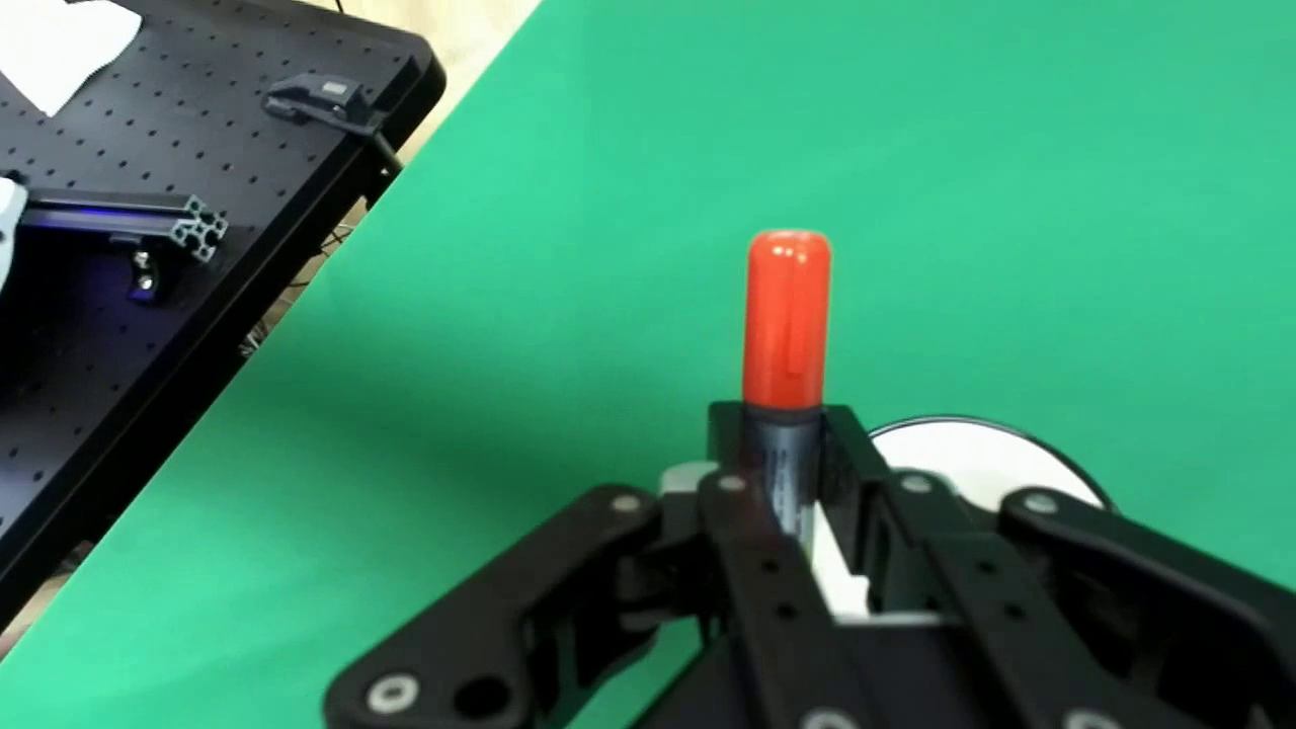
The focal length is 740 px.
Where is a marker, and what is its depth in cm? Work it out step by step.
Pixel: (790, 256)
Edge pixels: (743, 386), (822, 390)
Size in pixels = √((822 − 743)² + (390 − 386)²) = 79 px
Physical size ≈ 1.7 cm
Distance from the camera = focal length × physical size / size in pixels = 740 × 1.7 / 79 = 15.9 cm
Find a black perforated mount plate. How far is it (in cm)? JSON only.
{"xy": [118, 366], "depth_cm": 43.4}
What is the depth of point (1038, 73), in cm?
37.1
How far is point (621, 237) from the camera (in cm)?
38.9
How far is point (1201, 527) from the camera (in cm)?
27.1
